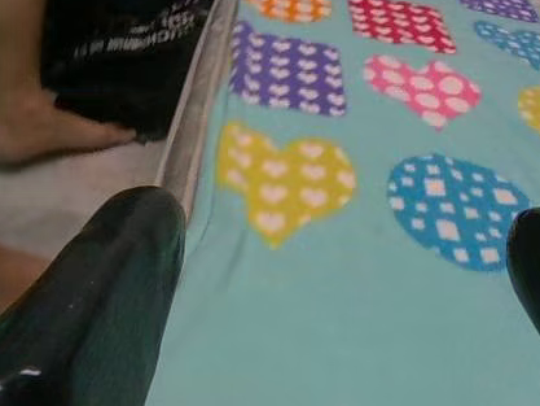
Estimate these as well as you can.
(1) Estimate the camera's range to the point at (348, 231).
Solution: The point at (348, 231) sits about 369 millimetres away.
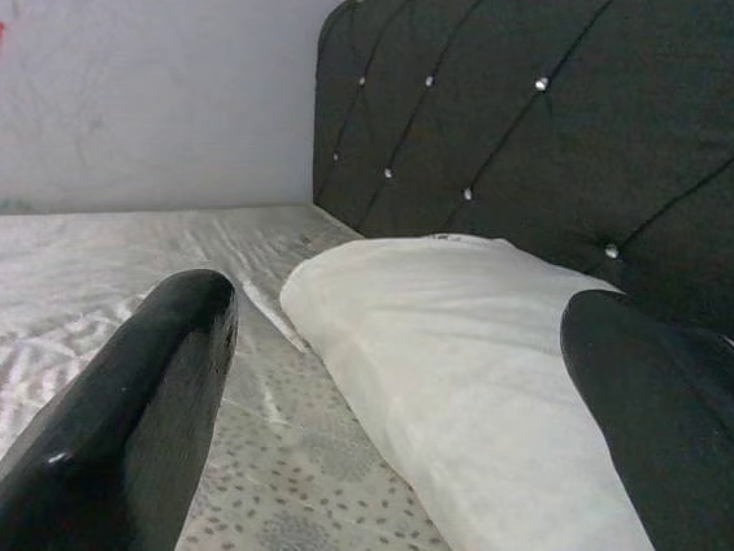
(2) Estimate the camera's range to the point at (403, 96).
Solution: The point at (403, 96) sits about 996 millimetres away.
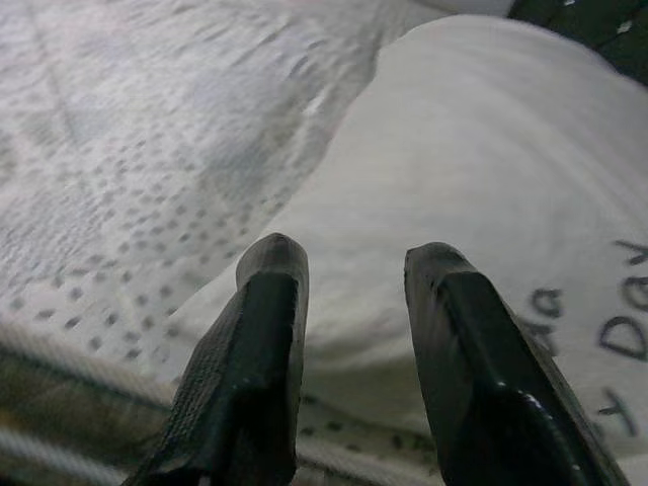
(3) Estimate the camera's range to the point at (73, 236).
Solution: The point at (73, 236) sits about 294 millimetres away.
